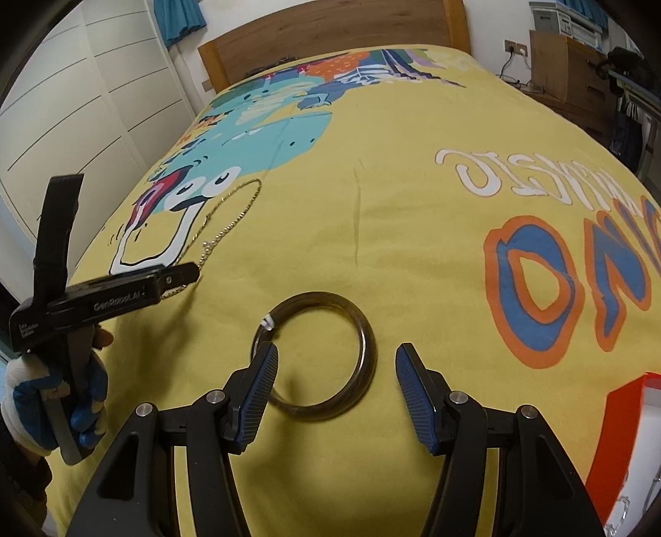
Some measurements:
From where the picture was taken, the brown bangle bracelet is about 0.119 meters away.
